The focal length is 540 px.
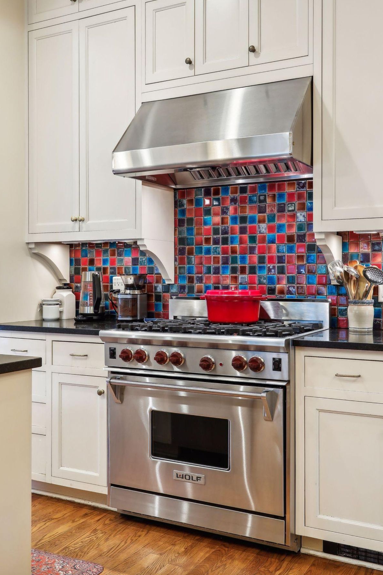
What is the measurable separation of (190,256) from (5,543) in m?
1.89

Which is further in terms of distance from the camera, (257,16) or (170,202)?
(170,202)

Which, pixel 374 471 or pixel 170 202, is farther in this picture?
pixel 170 202

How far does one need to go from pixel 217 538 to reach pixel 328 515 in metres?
0.52

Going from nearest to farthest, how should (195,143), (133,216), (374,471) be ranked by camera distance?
(374,471) < (195,143) < (133,216)

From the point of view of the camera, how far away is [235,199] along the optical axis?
9.68 feet

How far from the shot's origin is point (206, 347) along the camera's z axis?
7.49ft

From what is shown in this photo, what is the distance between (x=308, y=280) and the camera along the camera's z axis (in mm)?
2766

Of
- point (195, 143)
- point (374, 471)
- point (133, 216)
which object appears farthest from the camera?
point (133, 216)

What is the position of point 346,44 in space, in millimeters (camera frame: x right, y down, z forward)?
(673, -1055, 2353)

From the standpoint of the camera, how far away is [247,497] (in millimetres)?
2225

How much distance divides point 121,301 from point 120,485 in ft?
3.22

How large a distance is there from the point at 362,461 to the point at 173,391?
0.83 meters

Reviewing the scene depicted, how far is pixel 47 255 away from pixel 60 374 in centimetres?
87

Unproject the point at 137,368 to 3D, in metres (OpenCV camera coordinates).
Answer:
(-0.25, 0.38, 2.51)

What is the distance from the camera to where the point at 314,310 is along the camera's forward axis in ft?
8.78

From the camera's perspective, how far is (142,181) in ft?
9.31

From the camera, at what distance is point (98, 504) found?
2733 mm

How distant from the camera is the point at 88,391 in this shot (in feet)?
8.90

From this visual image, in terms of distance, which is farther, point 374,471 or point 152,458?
point 152,458

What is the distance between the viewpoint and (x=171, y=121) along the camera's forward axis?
262cm

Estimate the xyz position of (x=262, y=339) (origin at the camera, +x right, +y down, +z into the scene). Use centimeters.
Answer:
(28, 20, 214)

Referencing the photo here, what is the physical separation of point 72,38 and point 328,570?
2970 mm
